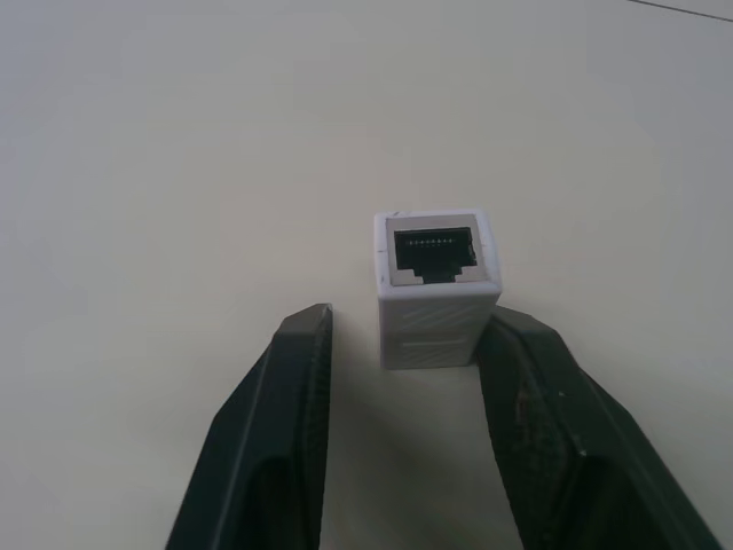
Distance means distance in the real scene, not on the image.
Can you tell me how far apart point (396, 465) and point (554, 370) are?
0.038m

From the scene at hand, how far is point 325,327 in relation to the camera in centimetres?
9.3

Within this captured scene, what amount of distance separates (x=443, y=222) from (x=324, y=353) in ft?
0.110

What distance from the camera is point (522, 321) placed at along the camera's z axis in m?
0.085

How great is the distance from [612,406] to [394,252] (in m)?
0.041

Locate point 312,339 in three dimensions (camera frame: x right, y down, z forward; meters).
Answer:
(-0.010, 0.011, 0.082)

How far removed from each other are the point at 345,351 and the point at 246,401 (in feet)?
0.116

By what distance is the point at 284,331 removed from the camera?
86mm

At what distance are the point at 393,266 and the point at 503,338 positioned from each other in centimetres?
2.4

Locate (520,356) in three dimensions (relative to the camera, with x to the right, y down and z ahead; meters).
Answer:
(0.025, 0.013, 0.073)

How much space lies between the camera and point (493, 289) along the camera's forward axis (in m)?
0.076

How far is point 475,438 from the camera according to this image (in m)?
0.091

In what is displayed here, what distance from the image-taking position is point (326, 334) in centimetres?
9.3

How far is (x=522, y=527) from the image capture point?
0.228 feet

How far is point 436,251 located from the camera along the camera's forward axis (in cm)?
8.1

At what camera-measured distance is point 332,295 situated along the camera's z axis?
108 mm

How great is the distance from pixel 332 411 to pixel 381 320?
0.025 meters

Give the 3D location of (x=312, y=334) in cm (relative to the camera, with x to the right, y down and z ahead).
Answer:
(-1.0, 1.0, 8.4)
